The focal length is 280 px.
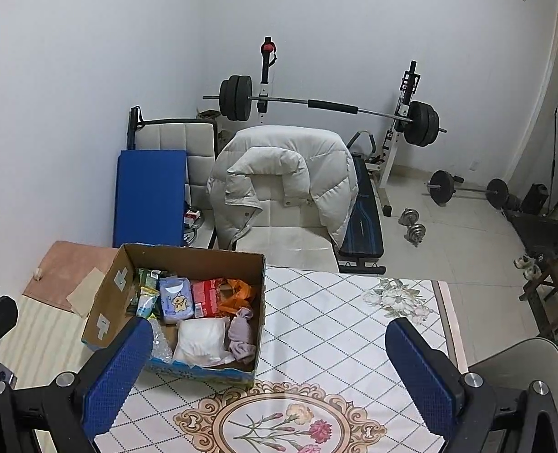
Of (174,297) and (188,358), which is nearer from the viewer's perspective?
(188,358)

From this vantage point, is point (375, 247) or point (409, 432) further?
point (375, 247)

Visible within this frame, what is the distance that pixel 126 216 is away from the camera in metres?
1.021

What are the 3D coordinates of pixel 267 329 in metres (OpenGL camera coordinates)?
(-0.024, -0.219, -0.567)

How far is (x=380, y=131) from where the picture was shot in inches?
82.33

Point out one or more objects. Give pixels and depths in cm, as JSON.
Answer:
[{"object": "mauve cloth", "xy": [242, 333], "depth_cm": 50.6}, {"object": "open cardboard box", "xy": [107, 302], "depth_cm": 49.8}, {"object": "blue tissue pack", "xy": [175, 300], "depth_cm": 56.5}, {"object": "table", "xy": [337, 340], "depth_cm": 55.8}, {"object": "white puffy jacket", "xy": [284, 176], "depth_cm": 105.1}]

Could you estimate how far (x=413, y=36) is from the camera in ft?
4.996

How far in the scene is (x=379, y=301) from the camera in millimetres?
632

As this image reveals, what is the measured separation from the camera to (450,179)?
197.8 centimetres

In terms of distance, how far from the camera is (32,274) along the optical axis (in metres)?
0.579

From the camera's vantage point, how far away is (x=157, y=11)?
970mm

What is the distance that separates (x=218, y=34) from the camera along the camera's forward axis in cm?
164.3

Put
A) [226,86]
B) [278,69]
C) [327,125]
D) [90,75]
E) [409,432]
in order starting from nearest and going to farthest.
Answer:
1. [409,432]
2. [90,75]
3. [226,86]
4. [278,69]
5. [327,125]

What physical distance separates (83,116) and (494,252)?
271.3cm

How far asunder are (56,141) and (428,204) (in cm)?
246.5

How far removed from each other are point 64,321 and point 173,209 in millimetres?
636

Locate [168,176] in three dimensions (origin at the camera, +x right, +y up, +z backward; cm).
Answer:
(-44.6, 20.4, -105.7)

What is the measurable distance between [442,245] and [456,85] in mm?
1301
